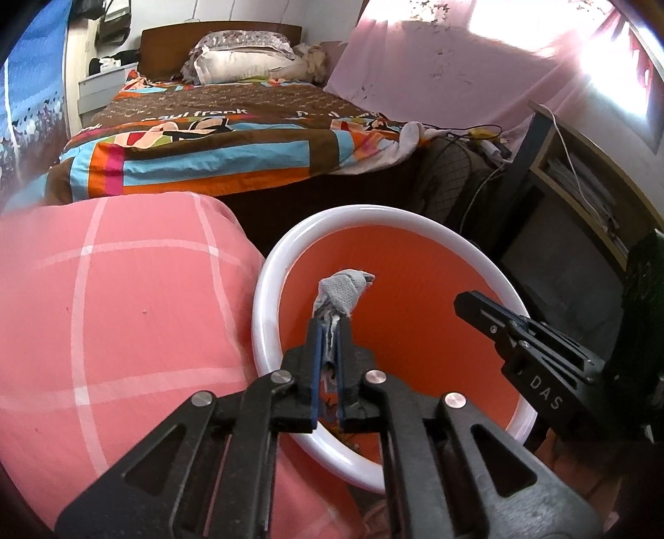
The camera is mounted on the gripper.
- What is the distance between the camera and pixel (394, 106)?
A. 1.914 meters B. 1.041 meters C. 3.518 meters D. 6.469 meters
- B. 1.041 meters
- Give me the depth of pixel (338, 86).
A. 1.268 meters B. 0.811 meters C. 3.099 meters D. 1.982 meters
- A. 1.268 meters
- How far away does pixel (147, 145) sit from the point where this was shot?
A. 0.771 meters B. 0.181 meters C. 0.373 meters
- C. 0.373 meters
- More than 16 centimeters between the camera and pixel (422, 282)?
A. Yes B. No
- A. Yes
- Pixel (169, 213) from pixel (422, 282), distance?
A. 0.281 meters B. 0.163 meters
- A. 0.281 meters
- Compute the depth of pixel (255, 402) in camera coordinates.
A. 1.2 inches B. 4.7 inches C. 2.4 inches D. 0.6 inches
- C. 2.4 inches
